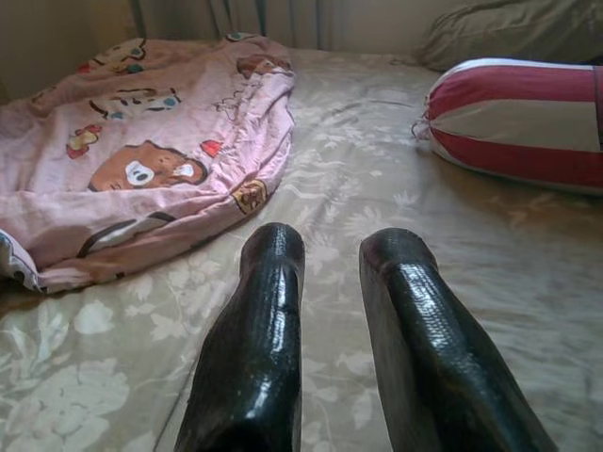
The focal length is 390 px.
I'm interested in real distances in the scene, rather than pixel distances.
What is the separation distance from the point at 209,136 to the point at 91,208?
328 millimetres

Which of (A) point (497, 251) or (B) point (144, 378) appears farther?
(A) point (497, 251)

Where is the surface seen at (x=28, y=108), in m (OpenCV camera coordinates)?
(-0.623, -0.272, 0.867)

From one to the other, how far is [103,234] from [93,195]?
81 mm

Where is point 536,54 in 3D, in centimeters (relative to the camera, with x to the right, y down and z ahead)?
(66.8, -49.0, 105.7)

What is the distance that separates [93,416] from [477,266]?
51.1 centimetres

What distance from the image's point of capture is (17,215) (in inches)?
19.85

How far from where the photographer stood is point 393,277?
0.08 meters

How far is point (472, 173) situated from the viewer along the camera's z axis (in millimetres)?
738

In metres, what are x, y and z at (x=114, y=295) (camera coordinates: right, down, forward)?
(-0.245, 0.090, 0.499)

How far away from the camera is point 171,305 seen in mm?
488

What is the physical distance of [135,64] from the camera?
1.08m

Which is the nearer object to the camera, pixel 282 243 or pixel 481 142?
pixel 282 243

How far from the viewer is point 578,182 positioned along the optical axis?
2.084ft

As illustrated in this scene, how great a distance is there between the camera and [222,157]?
71.6 centimetres

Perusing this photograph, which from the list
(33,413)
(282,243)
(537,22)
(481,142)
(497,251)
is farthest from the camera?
(537,22)

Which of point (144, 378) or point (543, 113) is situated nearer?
point (144, 378)

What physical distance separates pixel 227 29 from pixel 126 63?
0.45m

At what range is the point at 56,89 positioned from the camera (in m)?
0.93

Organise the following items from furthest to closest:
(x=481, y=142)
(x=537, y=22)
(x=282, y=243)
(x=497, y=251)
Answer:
(x=537, y=22), (x=481, y=142), (x=497, y=251), (x=282, y=243)

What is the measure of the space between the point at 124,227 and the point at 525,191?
682 millimetres

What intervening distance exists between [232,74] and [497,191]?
0.72 meters

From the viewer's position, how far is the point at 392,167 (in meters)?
0.76
